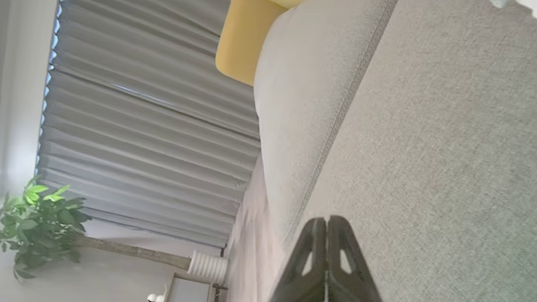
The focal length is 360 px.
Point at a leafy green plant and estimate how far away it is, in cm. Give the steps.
Position in the image: (39, 226)
Edges: (30, 278), (49, 189)
Span in pixels = √((49 − 30)² + (278 − 189)²) = 91 px
Real span ≈ 76.8 cm
Depth = focal length × real span ÷ span in pixels = 360 × 76.8 ÷ 91 = 303.8 cm
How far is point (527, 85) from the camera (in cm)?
16.6
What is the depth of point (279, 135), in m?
0.802
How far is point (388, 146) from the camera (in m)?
0.267
